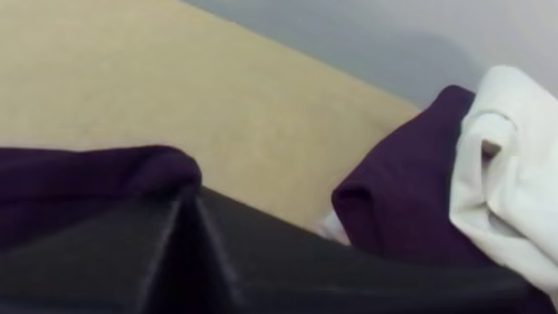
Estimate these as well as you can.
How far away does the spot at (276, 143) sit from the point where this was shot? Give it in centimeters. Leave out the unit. 32.5
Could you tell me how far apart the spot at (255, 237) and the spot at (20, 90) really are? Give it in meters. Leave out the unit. 0.260
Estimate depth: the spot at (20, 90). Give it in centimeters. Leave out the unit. 26.8
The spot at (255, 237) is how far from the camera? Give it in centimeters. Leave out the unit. 6.8
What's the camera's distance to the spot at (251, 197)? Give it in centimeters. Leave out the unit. 29.6
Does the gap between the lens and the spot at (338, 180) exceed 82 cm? no
